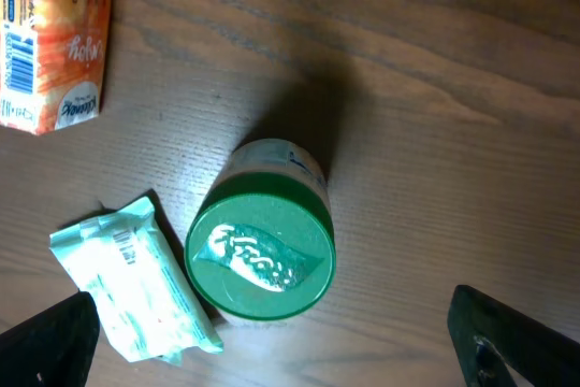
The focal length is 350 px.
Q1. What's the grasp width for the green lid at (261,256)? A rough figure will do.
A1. ~63 mm

